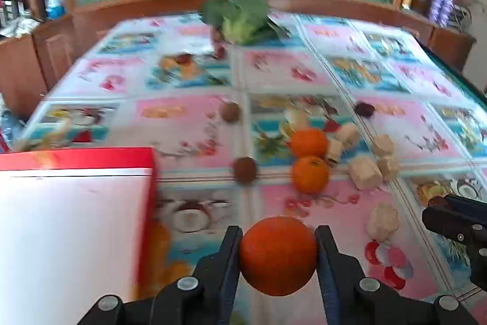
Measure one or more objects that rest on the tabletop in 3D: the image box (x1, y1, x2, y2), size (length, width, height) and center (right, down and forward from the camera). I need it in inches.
1. brown round nut: [232, 157, 258, 185], [0.7, 0.6, 0.8], [0.1, 0.4, 8.7] in

